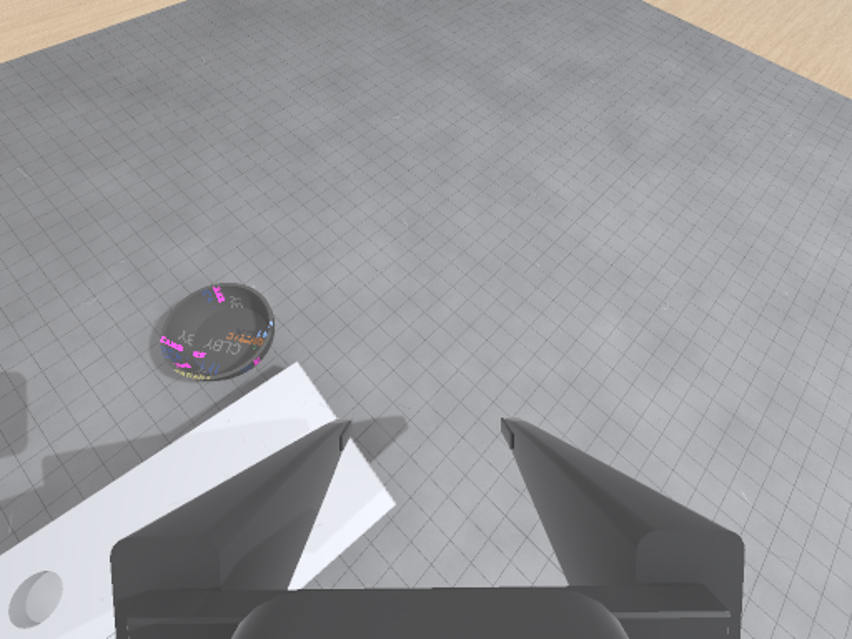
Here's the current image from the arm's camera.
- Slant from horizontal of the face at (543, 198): 0 deg
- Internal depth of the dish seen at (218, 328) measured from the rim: 0.018 metres
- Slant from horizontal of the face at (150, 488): 0 deg
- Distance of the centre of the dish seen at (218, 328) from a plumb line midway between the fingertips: 0.137 metres
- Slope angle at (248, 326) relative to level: 0 deg
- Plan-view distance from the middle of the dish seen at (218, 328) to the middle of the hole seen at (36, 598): 0.136 metres
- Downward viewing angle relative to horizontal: 64 deg
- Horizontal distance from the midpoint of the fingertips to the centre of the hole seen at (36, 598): 0.178 metres
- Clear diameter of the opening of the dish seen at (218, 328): 0.059 metres
